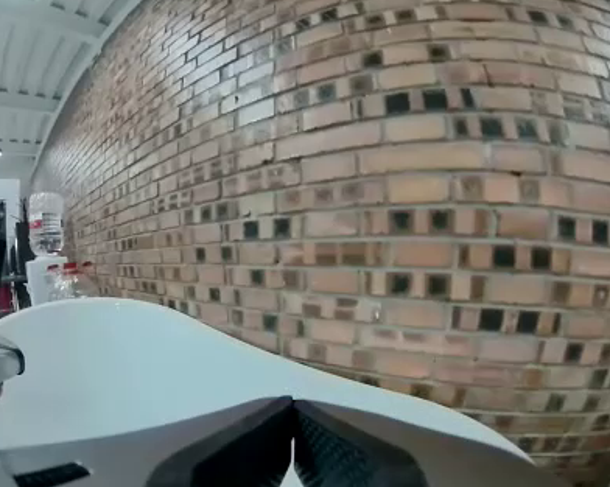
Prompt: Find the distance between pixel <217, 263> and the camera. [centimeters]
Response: 64.1 centimeters.

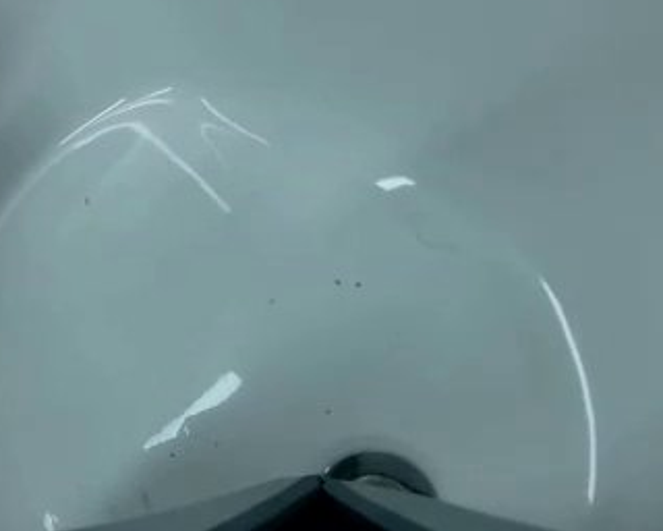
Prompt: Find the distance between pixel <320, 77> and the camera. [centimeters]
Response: 21.8 centimeters.

